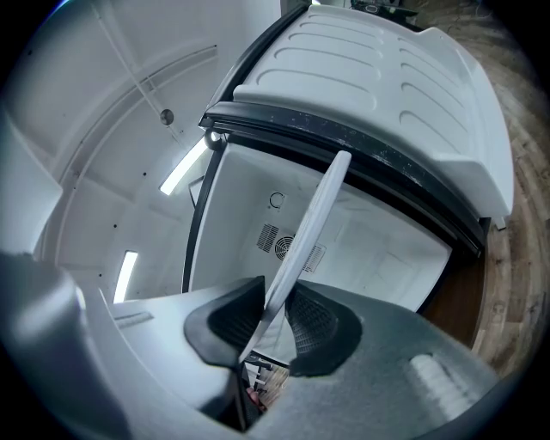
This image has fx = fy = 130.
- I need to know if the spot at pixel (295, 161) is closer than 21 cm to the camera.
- yep
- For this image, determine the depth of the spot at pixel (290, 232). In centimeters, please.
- 38 cm
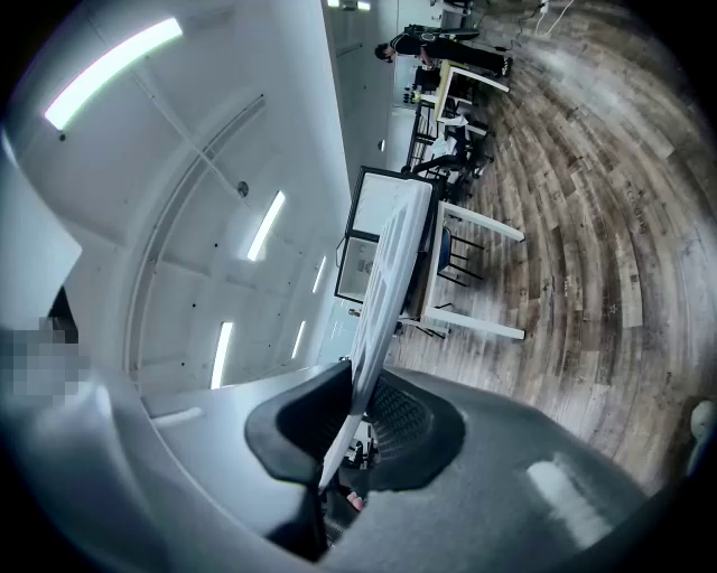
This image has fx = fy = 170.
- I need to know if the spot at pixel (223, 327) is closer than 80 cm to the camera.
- nope
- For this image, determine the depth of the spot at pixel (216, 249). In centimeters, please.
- 223 cm
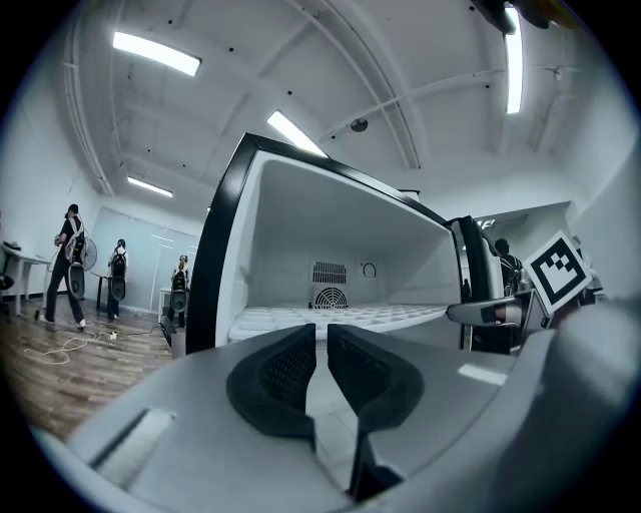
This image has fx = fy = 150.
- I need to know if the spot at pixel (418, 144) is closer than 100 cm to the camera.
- nope
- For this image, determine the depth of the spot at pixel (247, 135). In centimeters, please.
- 12 cm
